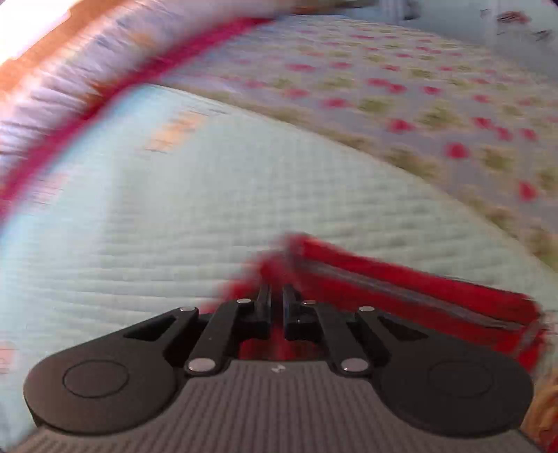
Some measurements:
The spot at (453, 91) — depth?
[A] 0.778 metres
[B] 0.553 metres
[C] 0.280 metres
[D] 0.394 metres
C
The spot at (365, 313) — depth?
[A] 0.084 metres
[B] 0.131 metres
A
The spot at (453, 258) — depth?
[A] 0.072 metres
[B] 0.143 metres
B
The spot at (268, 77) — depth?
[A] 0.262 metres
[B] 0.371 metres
B
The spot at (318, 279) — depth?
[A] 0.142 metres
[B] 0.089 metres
A
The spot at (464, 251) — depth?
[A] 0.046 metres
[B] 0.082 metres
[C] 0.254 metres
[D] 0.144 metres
D
